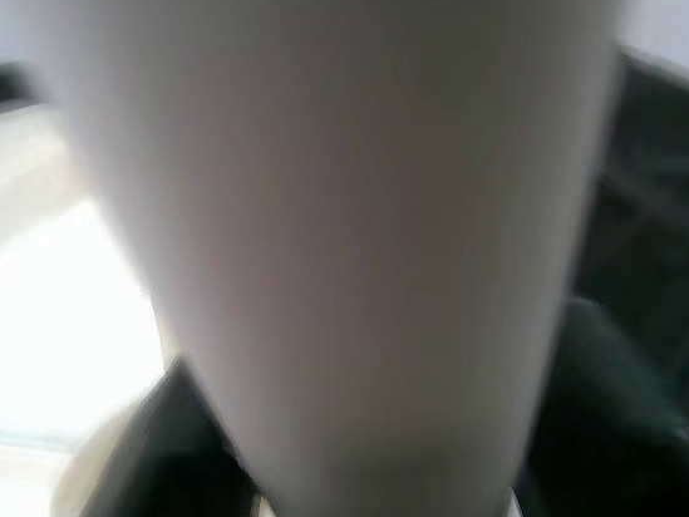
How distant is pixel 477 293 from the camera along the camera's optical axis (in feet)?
0.175

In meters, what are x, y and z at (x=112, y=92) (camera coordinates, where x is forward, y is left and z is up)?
(0.046, 0.021, 0.015)

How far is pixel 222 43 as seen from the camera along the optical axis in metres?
0.040

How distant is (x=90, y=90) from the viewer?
0.047 meters

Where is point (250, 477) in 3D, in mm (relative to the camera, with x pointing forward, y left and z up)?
(63, 12, -27)

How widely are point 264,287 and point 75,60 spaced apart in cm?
2.7

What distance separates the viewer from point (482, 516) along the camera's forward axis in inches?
2.52

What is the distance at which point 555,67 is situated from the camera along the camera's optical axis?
44 mm

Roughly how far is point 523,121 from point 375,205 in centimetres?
1.5

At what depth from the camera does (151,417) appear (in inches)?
2.46

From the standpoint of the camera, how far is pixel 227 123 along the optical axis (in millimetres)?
44

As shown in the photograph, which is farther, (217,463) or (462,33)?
(217,463)

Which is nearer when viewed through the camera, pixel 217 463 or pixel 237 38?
pixel 237 38

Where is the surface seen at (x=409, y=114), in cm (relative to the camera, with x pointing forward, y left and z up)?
(4.3, -0.5, 1.2)

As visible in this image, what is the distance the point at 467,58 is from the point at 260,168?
0.065 feet

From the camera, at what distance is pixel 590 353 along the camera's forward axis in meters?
0.064

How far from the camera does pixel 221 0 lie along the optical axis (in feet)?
0.125

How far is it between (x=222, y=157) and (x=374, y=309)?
0.070ft
